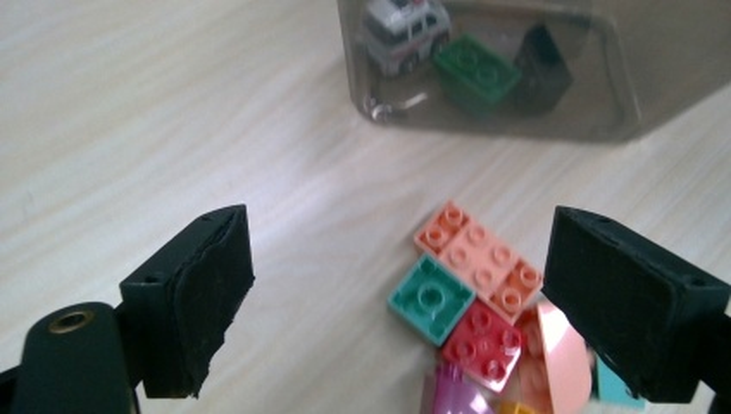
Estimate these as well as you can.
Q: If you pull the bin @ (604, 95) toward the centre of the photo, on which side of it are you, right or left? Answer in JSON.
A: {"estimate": "left"}
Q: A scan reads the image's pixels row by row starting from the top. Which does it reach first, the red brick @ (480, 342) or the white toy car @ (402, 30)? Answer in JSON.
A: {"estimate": "the white toy car"}
